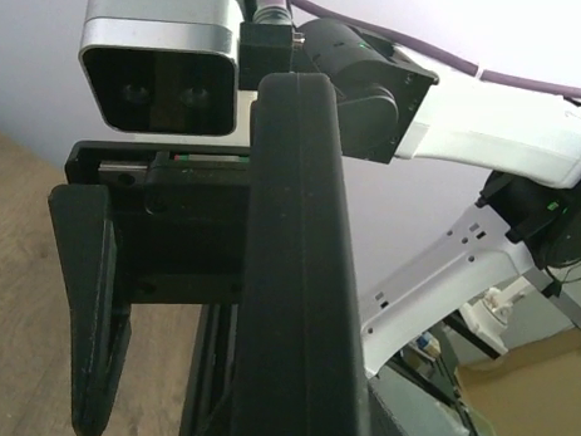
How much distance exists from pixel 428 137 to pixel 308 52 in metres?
0.090

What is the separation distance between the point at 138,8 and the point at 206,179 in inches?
2.42

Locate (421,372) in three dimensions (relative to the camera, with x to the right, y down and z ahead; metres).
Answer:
(0.261, 0.308, 0.975)

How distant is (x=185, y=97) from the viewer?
15.4 cm

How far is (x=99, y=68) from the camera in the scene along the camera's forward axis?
0.143 metres

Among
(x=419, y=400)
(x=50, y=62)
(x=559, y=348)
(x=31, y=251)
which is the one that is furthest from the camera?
(x=559, y=348)

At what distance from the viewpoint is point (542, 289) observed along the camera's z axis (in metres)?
0.808

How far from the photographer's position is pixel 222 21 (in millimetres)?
139

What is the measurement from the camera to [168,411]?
48.1cm

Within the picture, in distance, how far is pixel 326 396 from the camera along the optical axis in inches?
1.95

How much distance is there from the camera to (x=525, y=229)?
403mm

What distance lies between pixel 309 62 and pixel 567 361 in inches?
143.78

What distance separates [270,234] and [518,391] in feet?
12.225

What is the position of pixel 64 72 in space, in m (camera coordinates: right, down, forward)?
(-0.300, -0.193, 0.654)

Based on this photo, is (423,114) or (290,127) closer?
(290,127)

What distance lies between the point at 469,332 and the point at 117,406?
1.188 m

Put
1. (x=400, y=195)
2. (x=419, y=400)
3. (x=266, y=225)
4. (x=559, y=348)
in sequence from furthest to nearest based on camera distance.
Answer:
(x=559, y=348) → (x=419, y=400) → (x=400, y=195) → (x=266, y=225)

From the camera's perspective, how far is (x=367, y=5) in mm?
634

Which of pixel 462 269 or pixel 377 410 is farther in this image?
pixel 462 269

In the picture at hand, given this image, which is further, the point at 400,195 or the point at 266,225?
the point at 400,195

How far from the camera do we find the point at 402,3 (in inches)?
24.94

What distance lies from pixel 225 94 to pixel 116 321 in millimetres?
94

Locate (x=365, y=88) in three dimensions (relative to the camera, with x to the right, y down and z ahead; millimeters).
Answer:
(39, -67, 256)
